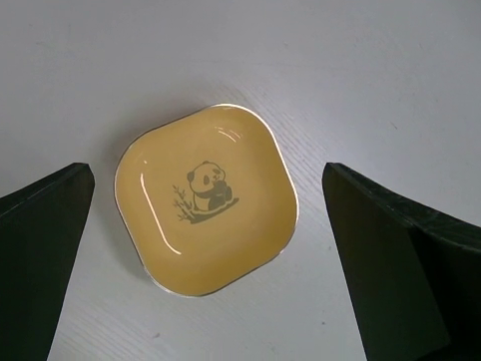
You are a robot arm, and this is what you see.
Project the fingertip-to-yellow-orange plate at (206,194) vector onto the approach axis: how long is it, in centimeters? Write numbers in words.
Nine centimetres.
